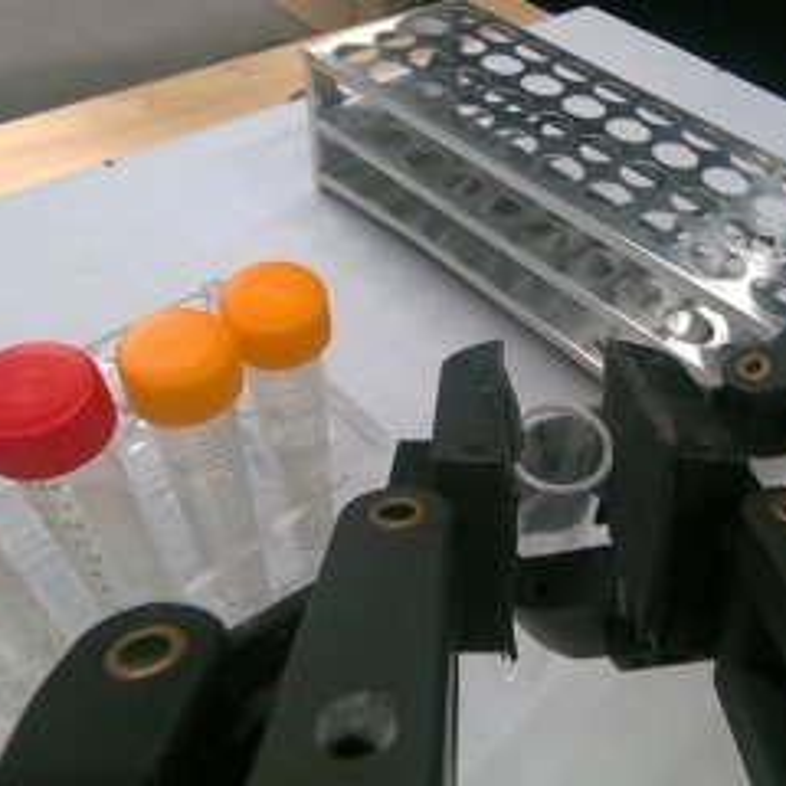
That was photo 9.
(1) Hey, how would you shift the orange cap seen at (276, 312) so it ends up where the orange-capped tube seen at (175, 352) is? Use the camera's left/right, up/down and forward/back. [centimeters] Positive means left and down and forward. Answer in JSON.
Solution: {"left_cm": 1.5, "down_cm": 0.8, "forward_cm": -1.1}
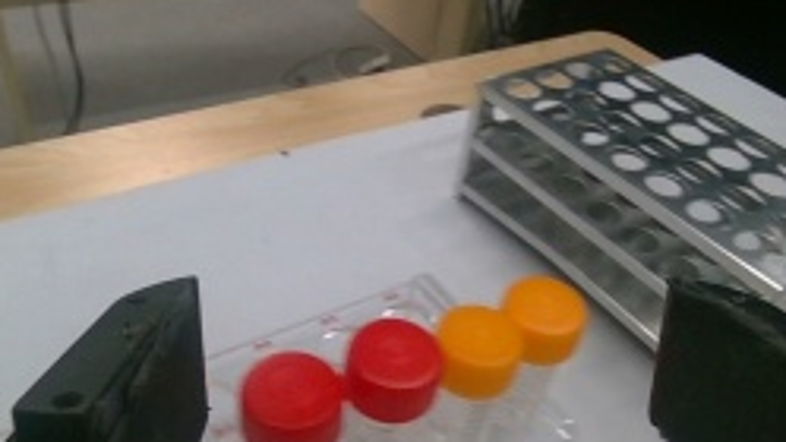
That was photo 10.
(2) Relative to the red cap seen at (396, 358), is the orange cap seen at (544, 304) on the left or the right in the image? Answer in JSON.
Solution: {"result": "right"}
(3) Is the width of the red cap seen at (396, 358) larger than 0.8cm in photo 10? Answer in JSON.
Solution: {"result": true}
